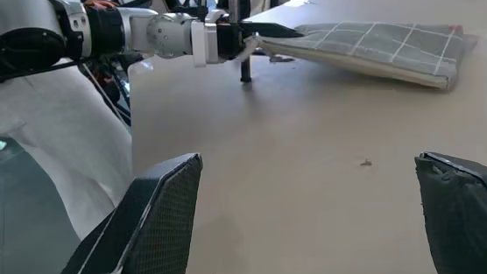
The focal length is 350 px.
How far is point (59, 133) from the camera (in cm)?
87.4
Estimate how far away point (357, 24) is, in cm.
40.6
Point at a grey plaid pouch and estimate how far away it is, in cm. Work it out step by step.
Position in the image: (421, 53)
Opposite edges: (267, 51), (462, 57)
Apparent size = √((462 − 267)² + (57 − 51)²) = 195 px
True size ≈ 20.9 cm
Depth = focal length × true size ÷ apparent size = 350 × 20.9 ÷ 195 = 37.5 cm
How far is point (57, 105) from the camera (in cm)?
85.3
